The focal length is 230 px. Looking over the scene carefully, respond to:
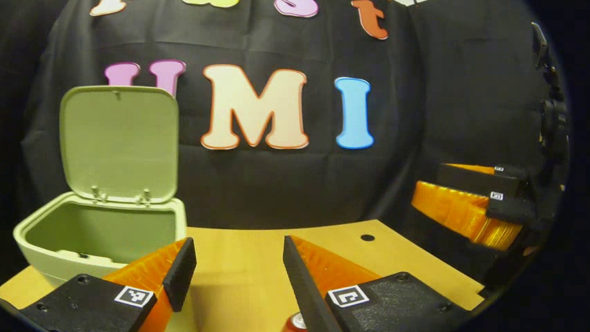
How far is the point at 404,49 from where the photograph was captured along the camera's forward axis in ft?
2.67

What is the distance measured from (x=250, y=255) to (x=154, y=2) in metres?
1.02

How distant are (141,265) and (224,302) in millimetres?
398

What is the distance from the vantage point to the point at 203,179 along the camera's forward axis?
0.65 meters

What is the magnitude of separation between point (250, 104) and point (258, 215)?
426 millimetres

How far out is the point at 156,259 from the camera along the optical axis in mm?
97

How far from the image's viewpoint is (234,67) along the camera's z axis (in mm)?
605

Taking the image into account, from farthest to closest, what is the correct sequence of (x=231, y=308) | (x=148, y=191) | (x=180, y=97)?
1. (x=180, y=97)
2. (x=231, y=308)
3. (x=148, y=191)

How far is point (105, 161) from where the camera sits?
0.24m

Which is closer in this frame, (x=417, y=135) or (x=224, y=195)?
(x=224, y=195)

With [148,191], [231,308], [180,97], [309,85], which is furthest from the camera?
[309,85]

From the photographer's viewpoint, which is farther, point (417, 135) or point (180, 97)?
point (417, 135)

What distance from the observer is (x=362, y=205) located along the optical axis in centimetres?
87.0

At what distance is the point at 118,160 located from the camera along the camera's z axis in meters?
0.25

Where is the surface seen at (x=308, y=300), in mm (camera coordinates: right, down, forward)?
(11, 69, 83)

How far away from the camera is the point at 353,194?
0.85m

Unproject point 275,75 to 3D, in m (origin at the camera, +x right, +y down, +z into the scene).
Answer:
(-0.052, -0.329, 0.654)

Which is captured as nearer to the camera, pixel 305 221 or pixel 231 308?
pixel 231 308

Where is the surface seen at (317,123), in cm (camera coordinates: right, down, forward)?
(8.1, -15.9, 73.6)

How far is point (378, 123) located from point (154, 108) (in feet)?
2.57

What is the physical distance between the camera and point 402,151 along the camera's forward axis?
85.7cm

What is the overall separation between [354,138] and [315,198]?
0.28 m

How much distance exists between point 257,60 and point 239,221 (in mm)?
624
